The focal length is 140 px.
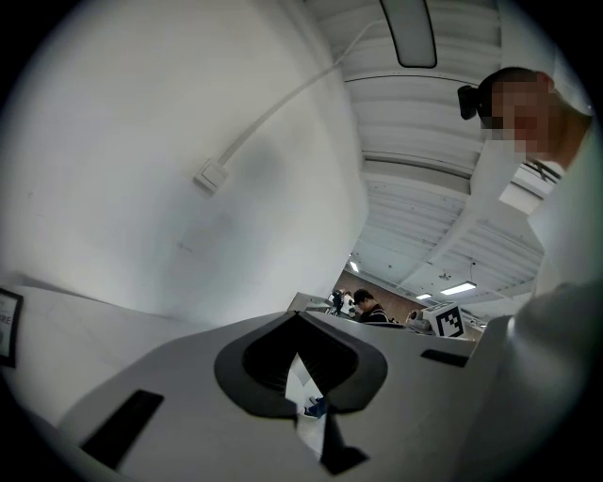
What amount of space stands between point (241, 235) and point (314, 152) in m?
0.64

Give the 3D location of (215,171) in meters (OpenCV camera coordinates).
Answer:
(-0.279, -0.225, 0.394)

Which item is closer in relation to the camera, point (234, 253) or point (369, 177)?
point (234, 253)

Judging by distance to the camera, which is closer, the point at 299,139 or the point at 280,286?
the point at 299,139

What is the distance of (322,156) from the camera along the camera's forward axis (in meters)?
0.85

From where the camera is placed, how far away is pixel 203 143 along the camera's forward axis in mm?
361

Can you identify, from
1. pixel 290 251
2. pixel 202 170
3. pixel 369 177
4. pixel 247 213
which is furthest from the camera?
pixel 369 177

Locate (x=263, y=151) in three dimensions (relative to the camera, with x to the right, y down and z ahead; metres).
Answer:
(-0.163, -0.387, 0.541)

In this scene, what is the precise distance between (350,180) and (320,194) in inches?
20.67

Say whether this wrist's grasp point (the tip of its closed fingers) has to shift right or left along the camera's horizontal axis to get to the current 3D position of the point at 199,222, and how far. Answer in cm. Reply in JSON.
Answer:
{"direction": "left", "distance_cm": 37.7}

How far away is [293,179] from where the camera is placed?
2.403 ft

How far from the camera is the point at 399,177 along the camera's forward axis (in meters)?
1.24

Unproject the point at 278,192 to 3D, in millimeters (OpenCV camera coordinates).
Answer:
(-115, -243, 686)

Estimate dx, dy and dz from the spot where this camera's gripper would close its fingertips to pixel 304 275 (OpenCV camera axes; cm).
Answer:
(2.1, 23.7, 105.9)

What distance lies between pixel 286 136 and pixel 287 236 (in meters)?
0.54

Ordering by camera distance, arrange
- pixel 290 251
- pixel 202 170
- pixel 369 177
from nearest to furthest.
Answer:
pixel 202 170 → pixel 290 251 → pixel 369 177

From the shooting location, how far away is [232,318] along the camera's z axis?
0.70m

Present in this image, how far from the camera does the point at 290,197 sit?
761 mm

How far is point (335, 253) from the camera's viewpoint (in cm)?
157.9

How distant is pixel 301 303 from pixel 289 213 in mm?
758

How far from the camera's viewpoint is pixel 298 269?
1061 millimetres

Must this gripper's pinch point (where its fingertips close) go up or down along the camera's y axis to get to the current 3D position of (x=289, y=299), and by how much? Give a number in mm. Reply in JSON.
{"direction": "down", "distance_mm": 430}

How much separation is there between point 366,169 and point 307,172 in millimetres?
1016

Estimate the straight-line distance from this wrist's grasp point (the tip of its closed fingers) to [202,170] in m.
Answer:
0.49

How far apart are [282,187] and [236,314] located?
74.5 cm

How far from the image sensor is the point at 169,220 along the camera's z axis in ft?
1.20
